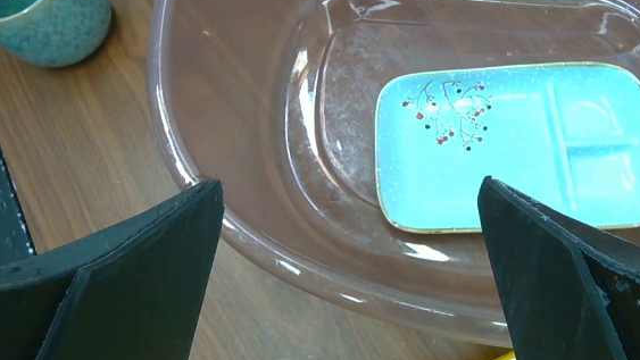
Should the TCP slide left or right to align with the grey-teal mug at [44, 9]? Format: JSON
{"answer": "left"}
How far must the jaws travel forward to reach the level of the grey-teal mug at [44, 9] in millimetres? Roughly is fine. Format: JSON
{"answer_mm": 247}
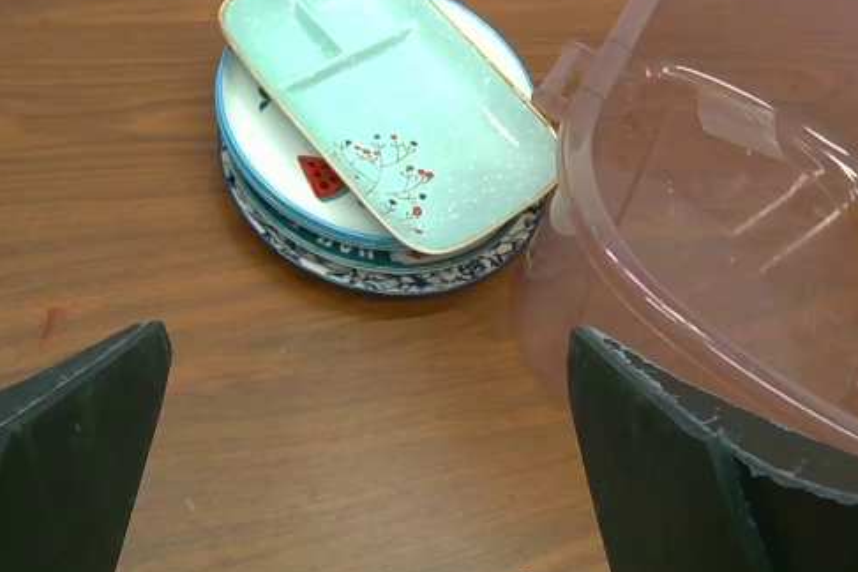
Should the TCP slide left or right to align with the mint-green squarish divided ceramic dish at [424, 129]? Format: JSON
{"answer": "right"}
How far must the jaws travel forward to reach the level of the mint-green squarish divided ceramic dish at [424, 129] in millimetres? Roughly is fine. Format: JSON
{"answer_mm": 248}
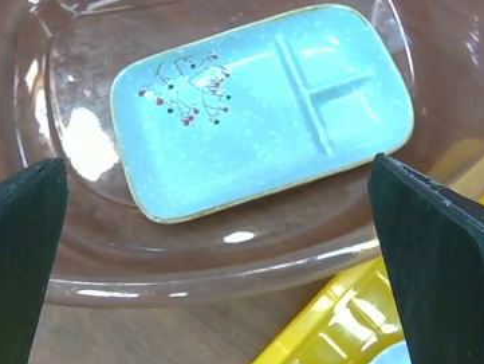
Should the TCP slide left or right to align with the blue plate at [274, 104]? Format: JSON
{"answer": "right"}
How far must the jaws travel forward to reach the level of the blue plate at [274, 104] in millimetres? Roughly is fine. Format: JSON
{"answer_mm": 186}
